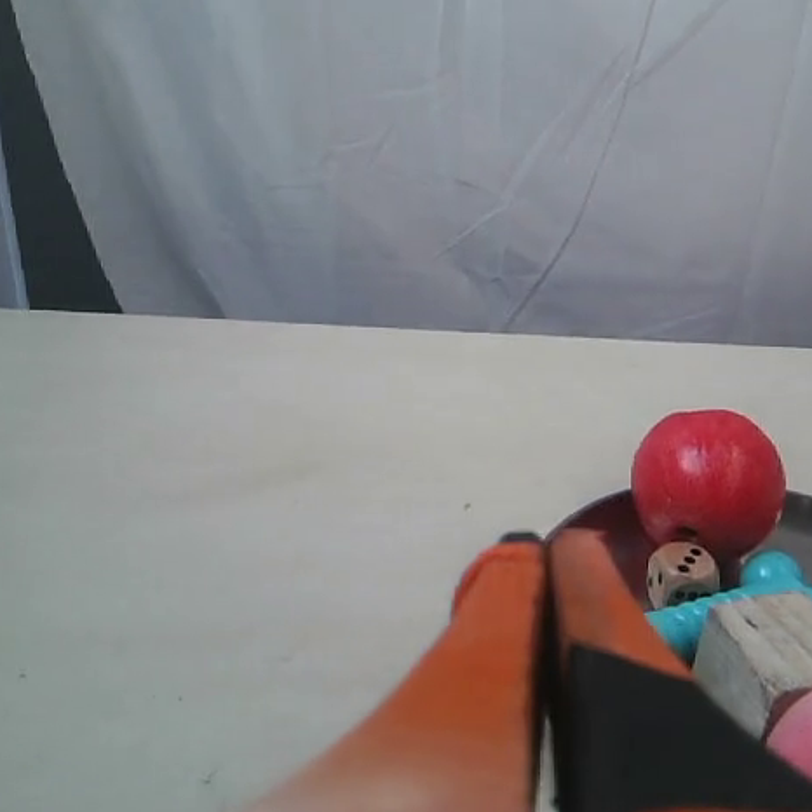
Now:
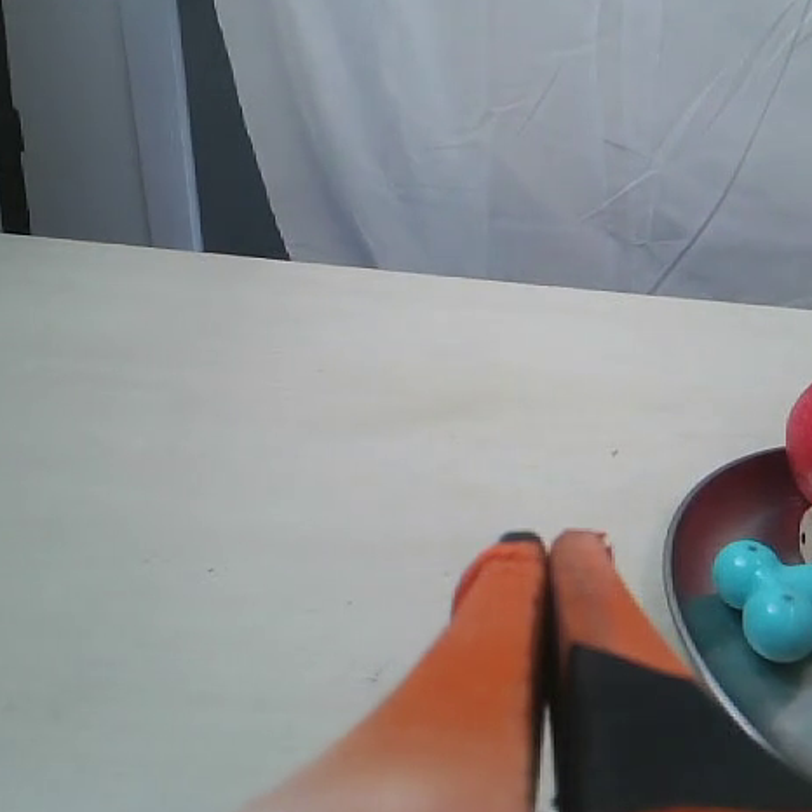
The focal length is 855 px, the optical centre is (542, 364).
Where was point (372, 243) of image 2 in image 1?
[213, 288]
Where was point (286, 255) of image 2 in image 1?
[118, 307]
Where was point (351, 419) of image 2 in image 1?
[185, 490]
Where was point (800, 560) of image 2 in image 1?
[649, 604]
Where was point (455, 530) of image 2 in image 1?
[299, 606]
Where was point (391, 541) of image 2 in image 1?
[229, 625]
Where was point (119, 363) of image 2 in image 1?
out of view
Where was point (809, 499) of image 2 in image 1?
[655, 541]
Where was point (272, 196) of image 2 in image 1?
[98, 242]
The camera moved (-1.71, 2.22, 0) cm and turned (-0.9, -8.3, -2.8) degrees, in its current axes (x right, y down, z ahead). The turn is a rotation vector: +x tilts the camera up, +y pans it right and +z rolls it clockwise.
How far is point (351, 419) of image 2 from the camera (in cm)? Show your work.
Same point in image 1: (185, 490)
Lens distortion: small
Corrected for the turn = (185, 490) rotated by (0.9, 8.3, 2.8) degrees = (319, 457)
Shift in y = 457 - 419 = 38 px
Pixels from centre = 457 - 364 = 93 px
Depth = (focal length * move down - pixels from centre * move ahead) / shift = (855 * 2.22 - 93 * 0) / 38 = (1898.1 - 0) / 38 = 1898.1 / 38 = 49.9 cm
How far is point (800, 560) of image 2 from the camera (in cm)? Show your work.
Same point in image 1: (649, 604)
Lens distortion: small
Corrected for the turn = (649, 604) rotated by (0.9, 8.3, 2.8) degrees = (765, 604)
Shift in y = 604 - 560 = 44 px
Pixels from centre = 604 - 364 = 240 px
Depth = (focal length * move down - pixels from centre * move ahead) / shift = (855 * 2.22 - 240 * 0) / 44 = (1898.1 - 0) / 44 = 1898.1 / 44 = 43.1 cm
